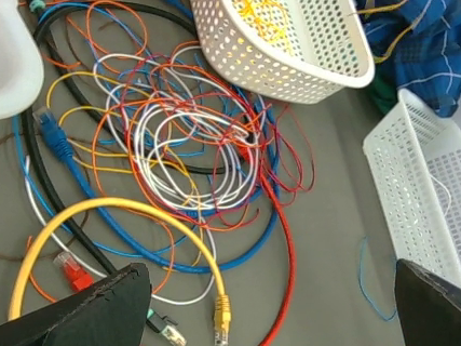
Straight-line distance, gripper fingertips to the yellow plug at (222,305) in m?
0.23 metres.
